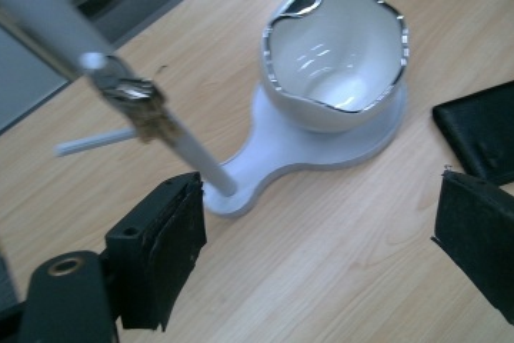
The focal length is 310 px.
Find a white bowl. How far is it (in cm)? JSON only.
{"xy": [336, 46], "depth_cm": 33.2}
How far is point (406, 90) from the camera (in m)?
0.330
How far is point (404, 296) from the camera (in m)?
0.255
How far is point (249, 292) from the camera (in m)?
0.281
